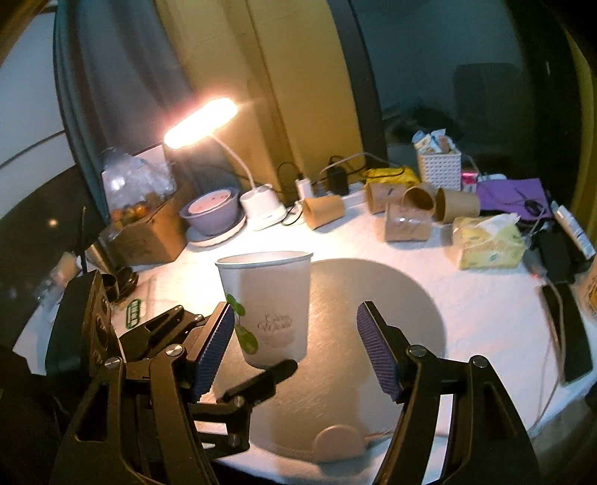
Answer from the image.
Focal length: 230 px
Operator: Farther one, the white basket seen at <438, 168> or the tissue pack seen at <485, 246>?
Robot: The white basket.
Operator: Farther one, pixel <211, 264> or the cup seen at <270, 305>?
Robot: Pixel <211, 264>.
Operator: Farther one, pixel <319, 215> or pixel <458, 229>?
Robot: Pixel <319, 215>.
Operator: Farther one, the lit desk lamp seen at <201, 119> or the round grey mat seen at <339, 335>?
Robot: The lit desk lamp.
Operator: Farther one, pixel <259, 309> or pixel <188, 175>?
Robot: Pixel <188, 175>.
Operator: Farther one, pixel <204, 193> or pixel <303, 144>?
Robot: Pixel <204, 193>.
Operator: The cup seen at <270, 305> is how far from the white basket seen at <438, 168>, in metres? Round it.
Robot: 0.49 meters.
